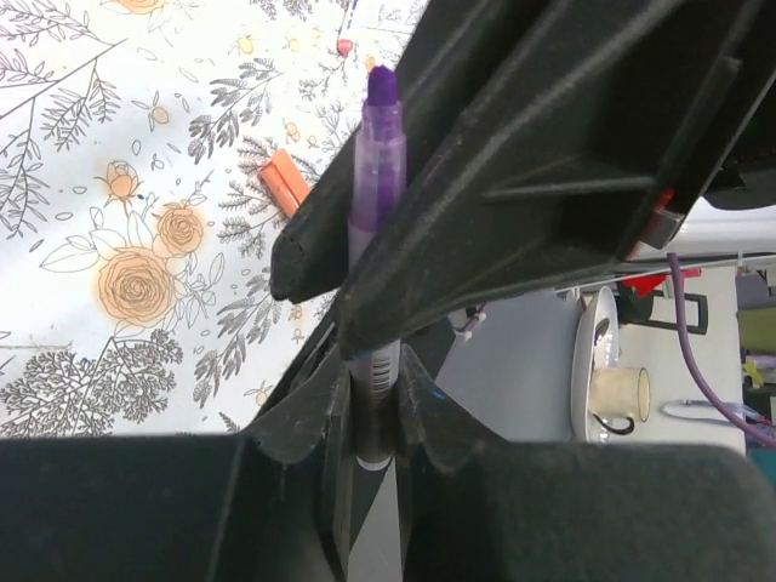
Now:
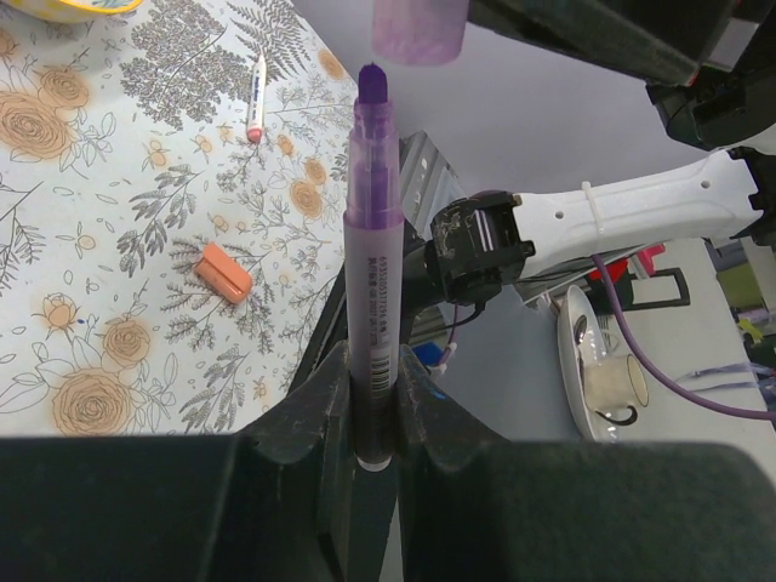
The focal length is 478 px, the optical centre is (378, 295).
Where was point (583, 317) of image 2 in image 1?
[607, 320]
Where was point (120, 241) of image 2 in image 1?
[193, 124]
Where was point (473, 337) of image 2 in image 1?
[500, 316]
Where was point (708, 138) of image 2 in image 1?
moved
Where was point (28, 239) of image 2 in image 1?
[104, 96]
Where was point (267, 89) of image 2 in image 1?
[366, 1]
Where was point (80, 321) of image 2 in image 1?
[140, 197]
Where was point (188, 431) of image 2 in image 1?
[221, 334]
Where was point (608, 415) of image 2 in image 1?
[604, 420]
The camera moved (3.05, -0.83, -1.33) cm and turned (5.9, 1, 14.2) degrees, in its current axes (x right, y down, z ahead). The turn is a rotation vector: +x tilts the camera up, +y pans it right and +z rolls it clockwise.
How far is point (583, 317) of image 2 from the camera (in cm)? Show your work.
Match in image 1: (607, 320)
Lens distortion: small
Corrected for the turn = (607, 320) rotated by (-5.9, -1, -14.2) degrees = (603, 313)
Parallax in x = 603 − 583 = 20 px
Pixels from centre = 603 − 378 = 225 px
Depth = (focal length × move right − pixels from centre × move ahead) ÷ parallax = (478 × 3.05 − 225 × (-1.33)) ÷ 20 = (1457.9 − (-299.25)) ÷ 20 = 1757.15 ÷ 20 = 87.9 cm
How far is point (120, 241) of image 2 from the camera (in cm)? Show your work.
Match in image 1: (193, 124)
Lens distortion: small
Corrected for the turn = (193, 124) rotated by (-5.9, -1, -14.2) degrees = (159, 226)
Parallax in x = 159 − 120 = 39 px
Pixels from centre = 159 − 378 = -219 px
Depth = (focal length × move right − pixels from centre × move ahead) ÷ parallax = (478 × 3.05 − (-219) × (-1.33)) ÷ 39 = (1457.9 − 291.27) ÷ 39 = 1166.63 ÷ 39 = 29.9 cm
